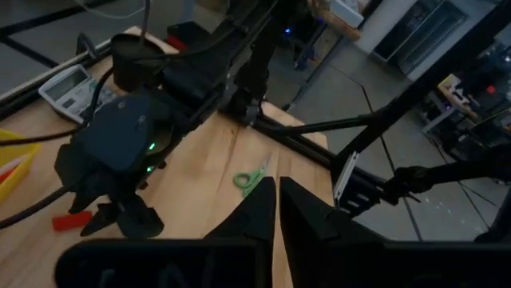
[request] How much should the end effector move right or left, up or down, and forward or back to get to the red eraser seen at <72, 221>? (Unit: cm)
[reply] Left: 28.8 cm, down: 18.0 cm, forward: 22.5 cm
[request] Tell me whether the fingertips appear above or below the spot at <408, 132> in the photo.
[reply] Below
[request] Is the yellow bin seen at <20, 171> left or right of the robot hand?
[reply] Left
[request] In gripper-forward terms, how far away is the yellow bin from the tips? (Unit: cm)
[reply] 23.1 cm
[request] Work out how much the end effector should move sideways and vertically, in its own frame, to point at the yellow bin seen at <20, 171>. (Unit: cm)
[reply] Left: 34.7 cm, down: 10.2 cm
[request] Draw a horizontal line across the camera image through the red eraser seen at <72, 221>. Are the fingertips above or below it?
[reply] Above
